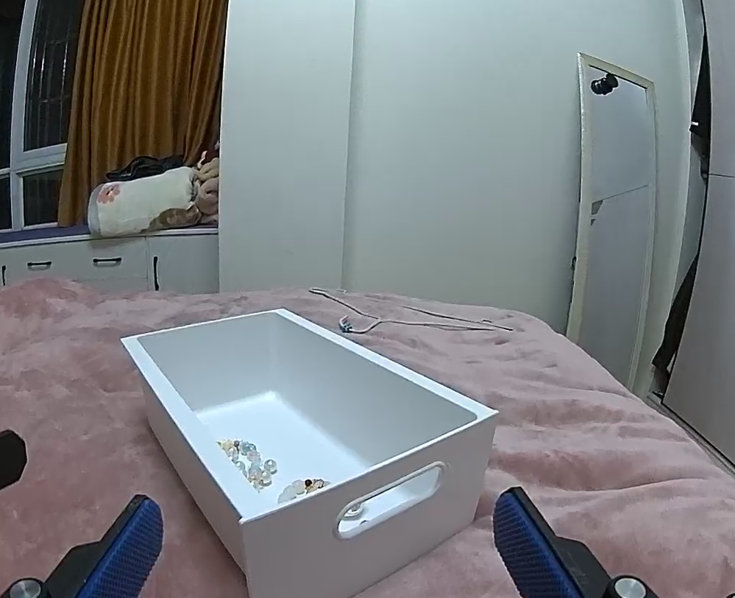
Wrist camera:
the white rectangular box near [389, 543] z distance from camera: 24.3 cm.
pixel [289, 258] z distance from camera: 136.2 cm.
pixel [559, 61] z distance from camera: 136.7 cm.
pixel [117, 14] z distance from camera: 172.7 cm.
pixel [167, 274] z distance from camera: 162.9 cm.
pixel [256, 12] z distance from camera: 115.3 cm.
